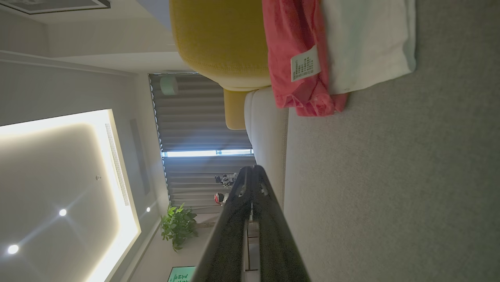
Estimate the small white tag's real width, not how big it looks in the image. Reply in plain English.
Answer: Approximately 0.028 meters.
